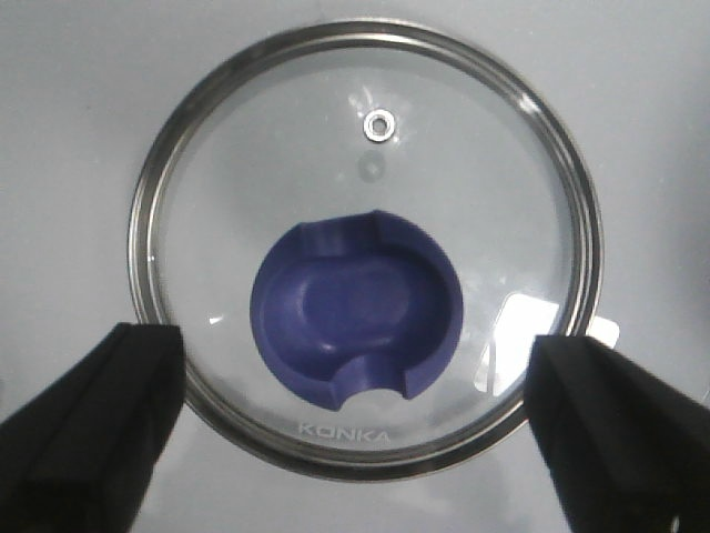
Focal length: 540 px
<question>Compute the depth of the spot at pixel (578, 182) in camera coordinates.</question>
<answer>The spot at pixel (578, 182) sits about 192 millimeters away.</answer>
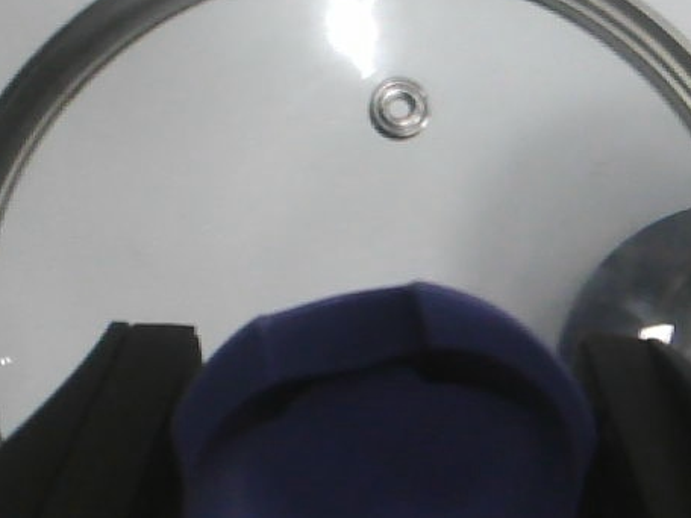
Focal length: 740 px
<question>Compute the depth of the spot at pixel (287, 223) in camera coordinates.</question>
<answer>The spot at pixel (287, 223) sits about 313 millimeters away.</answer>
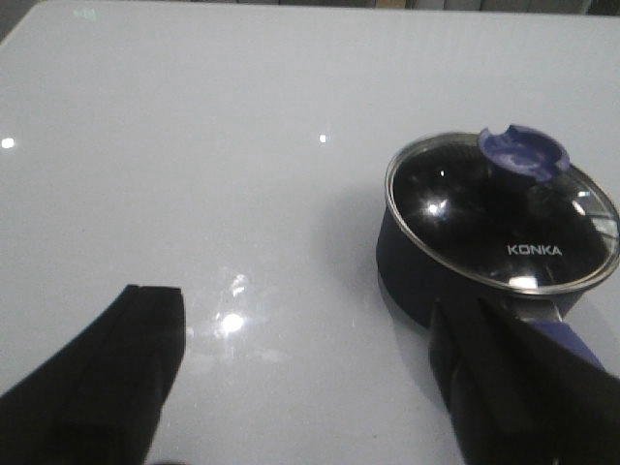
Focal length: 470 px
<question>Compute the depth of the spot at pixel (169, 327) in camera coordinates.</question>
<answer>The spot at pixel (169, 327) sits about 97 millimeters away.</answer>
